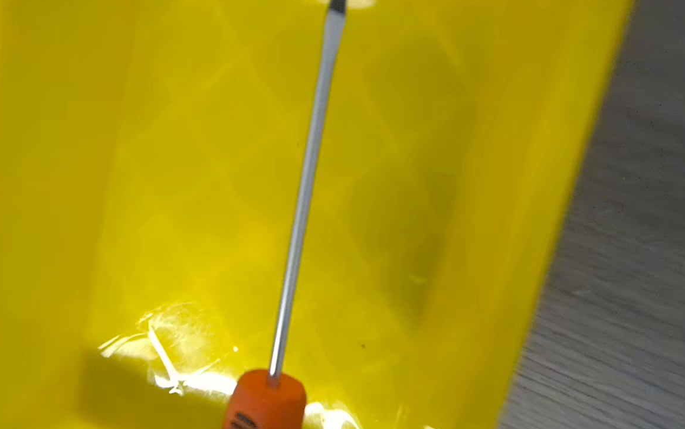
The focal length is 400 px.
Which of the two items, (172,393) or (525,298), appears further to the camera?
(172,393)

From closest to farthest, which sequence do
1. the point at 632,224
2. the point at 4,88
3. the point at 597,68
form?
1. the point at 597,68
2. the point at 4,88
3. the point at 632,224

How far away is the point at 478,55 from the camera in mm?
158

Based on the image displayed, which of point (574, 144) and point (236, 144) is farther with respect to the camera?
point (236, 144)

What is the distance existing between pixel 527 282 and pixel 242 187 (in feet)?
0.377

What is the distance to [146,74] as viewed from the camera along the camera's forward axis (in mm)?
174

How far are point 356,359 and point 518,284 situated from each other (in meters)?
0.087

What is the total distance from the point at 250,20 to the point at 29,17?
3.06 inches

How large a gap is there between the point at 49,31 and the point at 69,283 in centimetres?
9.4

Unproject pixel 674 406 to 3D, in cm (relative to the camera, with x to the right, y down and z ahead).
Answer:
(12.4, 6.9, 15.9)

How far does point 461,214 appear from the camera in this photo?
0.156m

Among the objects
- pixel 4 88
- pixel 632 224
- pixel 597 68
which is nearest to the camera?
pixel 597 68

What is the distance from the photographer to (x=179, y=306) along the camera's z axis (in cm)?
17.1

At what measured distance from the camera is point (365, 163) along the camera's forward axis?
0.538ft

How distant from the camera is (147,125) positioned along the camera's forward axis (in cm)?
17.3

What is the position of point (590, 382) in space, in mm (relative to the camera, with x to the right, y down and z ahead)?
(97, 63, 163)

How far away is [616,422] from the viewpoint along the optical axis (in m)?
0.161

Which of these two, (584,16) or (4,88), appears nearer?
(584,16)

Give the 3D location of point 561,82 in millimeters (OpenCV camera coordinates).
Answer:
(46, -25, 95)

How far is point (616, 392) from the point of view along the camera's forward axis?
0.530ft

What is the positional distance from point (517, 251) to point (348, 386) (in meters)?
0.098

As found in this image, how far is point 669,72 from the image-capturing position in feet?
0.540

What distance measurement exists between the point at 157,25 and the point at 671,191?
0.211 metres
